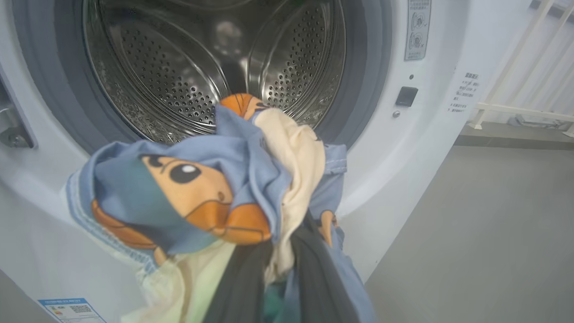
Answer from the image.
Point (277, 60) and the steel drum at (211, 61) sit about 14.8 centimeters from each other.
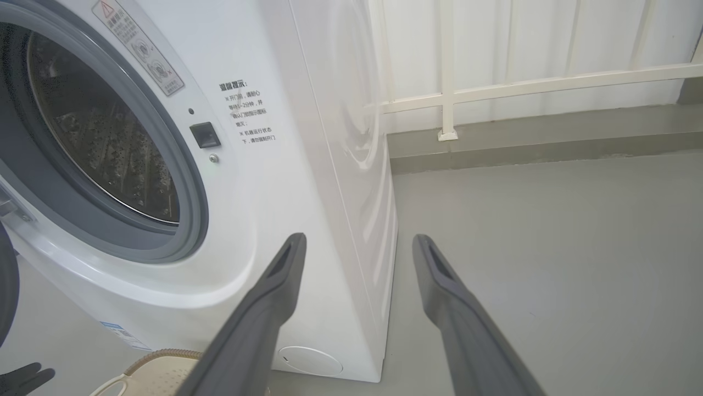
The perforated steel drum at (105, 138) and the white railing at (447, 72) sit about 90.1 centimeters from each other.
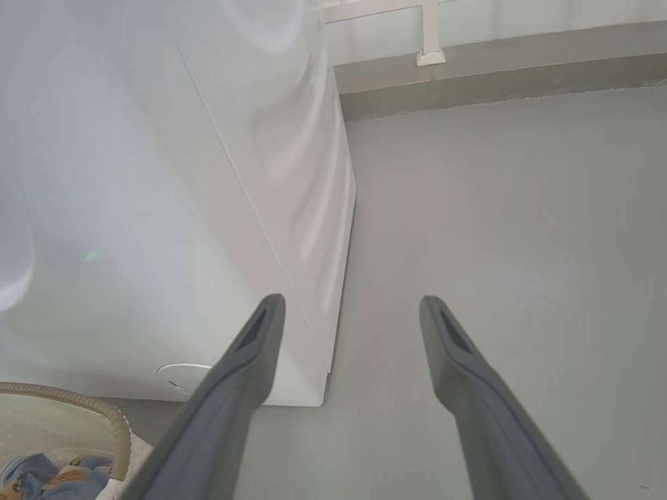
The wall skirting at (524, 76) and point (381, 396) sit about 74.1 centimeters from each other.
